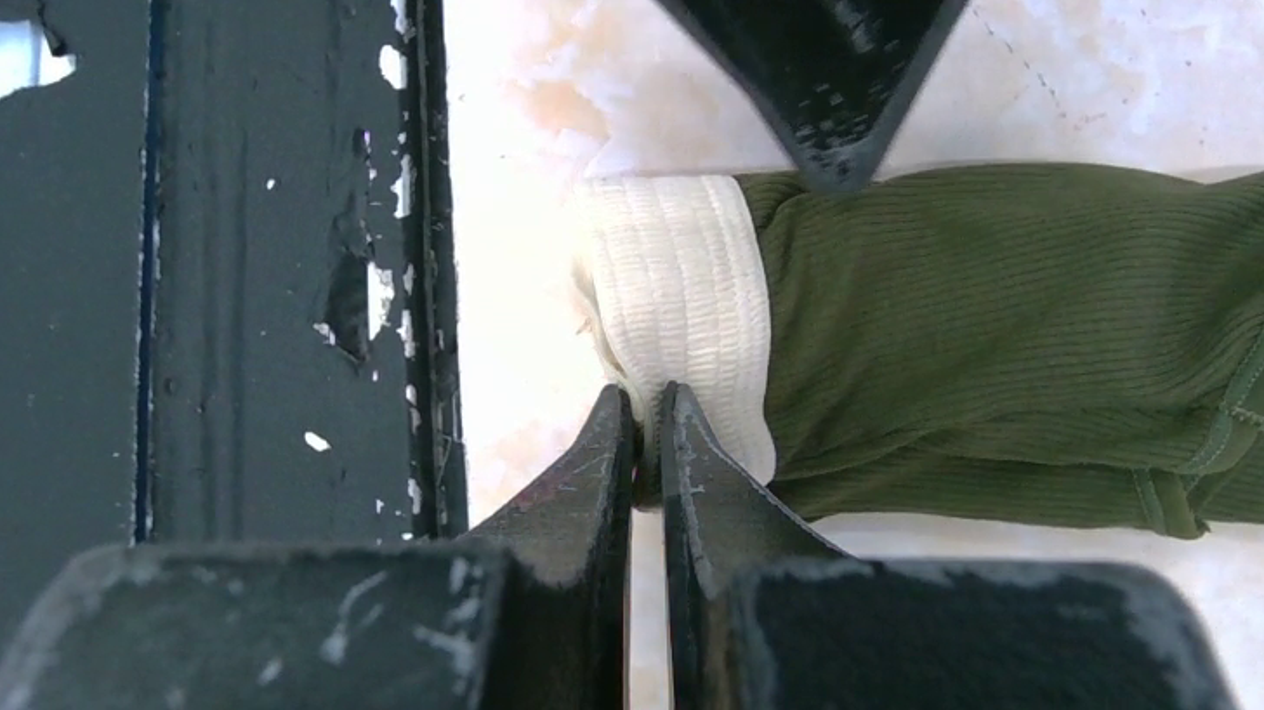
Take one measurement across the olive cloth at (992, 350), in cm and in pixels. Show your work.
True size: about 8.2 cm
Edges: (992, 165), (992, 518)
Apparent size = 518 - 165 = 353 px
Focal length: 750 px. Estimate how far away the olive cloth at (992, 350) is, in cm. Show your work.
Distance = focal length * true size / apparent size = 750 * 8.2 / 353 = 17.4 cm
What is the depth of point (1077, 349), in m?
0.158
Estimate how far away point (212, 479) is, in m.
0.172
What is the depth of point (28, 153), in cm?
17.8
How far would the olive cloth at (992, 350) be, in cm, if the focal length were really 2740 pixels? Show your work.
Distance = focal length * true size / apparent size = 2740 * 8.2 / 353 = 63.6 cm
